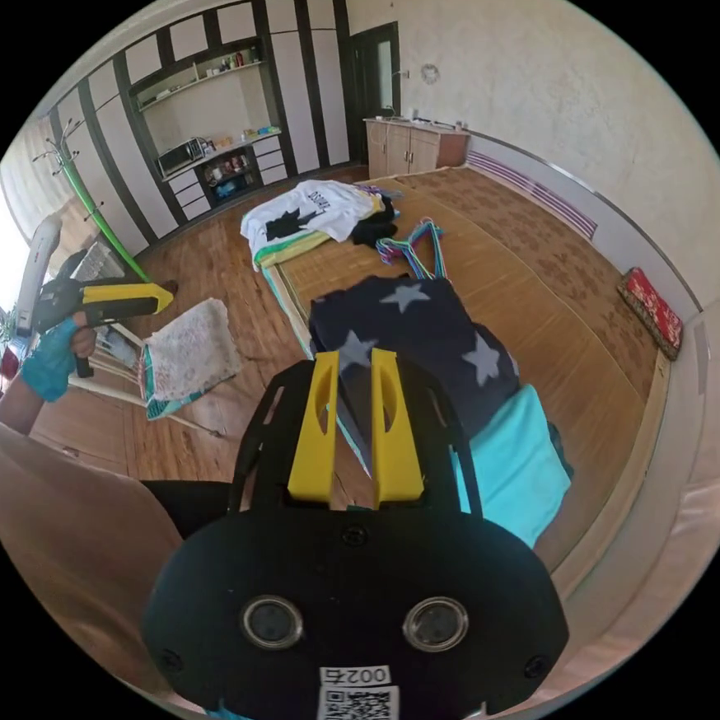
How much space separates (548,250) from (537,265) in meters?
0.27

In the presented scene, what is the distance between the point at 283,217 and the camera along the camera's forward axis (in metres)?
1.12

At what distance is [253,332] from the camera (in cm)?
165.8

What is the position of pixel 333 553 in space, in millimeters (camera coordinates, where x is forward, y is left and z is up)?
(41, 6, -43)

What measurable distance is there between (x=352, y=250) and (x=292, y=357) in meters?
0.81

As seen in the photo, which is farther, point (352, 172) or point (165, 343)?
point (352, 172)

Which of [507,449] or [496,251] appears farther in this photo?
[496,251]

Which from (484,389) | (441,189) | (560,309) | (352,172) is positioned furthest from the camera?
(352,172)

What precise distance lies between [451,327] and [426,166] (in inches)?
96.38

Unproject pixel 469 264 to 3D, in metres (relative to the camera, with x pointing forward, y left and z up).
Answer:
(0.970, -0.517, 0.446)

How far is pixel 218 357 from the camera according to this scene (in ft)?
3.00

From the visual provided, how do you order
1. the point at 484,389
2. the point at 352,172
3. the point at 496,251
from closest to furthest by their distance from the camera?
the point at 484,389, the point at 496,251, the point at 352,172

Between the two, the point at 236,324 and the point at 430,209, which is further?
the point at 236,324

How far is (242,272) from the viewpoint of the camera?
6.711 feet

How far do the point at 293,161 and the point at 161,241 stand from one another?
260.0 centimetres

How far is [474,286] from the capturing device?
35.54 inches

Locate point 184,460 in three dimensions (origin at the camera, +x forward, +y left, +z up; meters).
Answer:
(1.242, 1.216, -0.705)

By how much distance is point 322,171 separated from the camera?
121.56 inches

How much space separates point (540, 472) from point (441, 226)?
1.26 m

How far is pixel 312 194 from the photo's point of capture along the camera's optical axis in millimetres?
1246

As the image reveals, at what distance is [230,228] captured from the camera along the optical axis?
8.455ft

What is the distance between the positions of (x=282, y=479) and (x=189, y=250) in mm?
3727

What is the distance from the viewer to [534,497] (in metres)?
0.32
